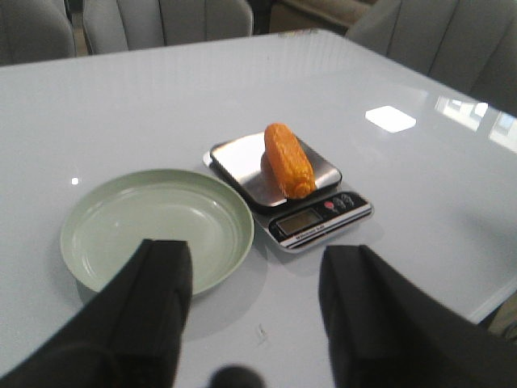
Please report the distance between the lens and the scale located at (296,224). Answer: 17.8 inches
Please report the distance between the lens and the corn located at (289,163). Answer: 18.0 inches
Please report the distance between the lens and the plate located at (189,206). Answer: 18.9 inches
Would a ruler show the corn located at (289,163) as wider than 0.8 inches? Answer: Yes
